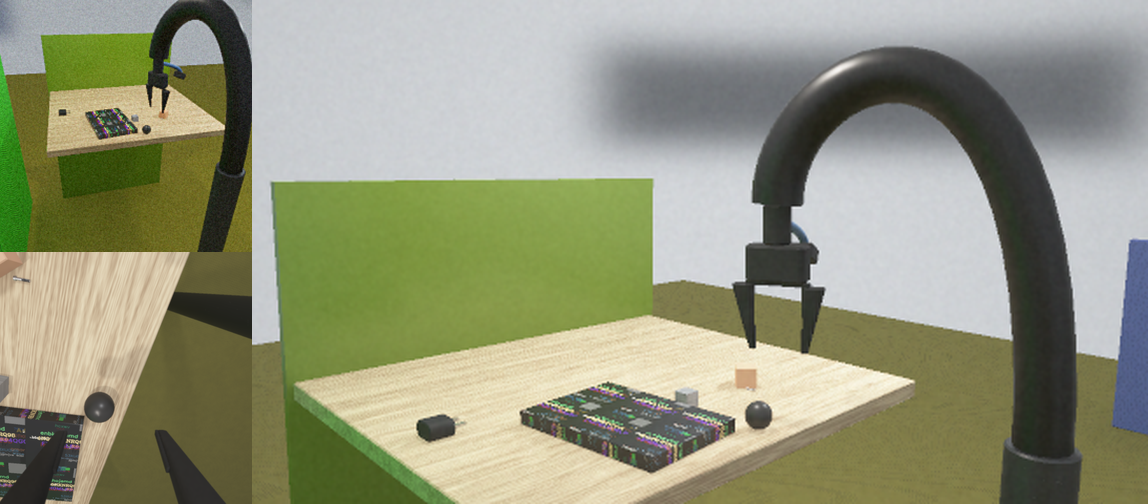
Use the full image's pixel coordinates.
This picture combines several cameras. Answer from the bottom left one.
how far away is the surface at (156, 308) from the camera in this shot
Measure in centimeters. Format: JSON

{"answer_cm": 21.3}

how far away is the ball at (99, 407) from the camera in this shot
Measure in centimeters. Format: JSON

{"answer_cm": 21.9}

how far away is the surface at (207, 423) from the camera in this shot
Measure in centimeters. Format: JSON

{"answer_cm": 146.6}

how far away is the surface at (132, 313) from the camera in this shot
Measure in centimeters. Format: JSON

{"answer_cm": 21.2}

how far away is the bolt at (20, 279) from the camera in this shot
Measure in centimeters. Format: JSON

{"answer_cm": 18.1}

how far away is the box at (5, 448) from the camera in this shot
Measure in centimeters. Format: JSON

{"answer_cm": 25.1}

